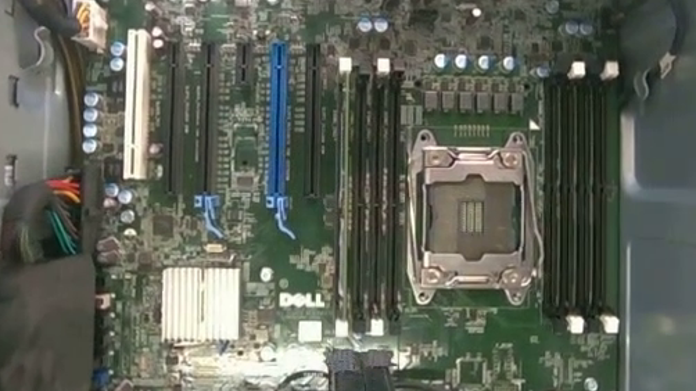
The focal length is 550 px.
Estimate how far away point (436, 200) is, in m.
0.323
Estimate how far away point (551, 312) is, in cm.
32.1
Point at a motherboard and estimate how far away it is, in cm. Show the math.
Location: (358, 164)
Opposite edges: (106, 198), (616, 198)
Size in the image = 616 - 106 = 510 px
Physical size ≈ 30.4 cm
Distance from the camera = focal length * physical size / size in the image = 550 * 30.4 / 510 = 32.8 cm
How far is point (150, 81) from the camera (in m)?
0.323
